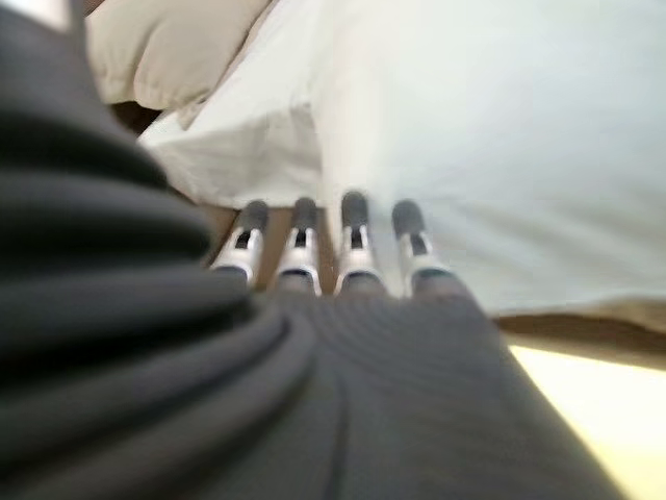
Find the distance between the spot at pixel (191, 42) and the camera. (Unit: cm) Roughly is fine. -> 47
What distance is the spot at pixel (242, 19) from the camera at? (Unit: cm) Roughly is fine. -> 49
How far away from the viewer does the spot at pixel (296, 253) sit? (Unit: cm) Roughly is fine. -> 11
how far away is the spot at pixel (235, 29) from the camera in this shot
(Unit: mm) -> 483
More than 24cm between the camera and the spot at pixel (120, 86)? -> Yes
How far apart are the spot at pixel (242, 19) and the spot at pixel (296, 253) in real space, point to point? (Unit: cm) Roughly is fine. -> 51
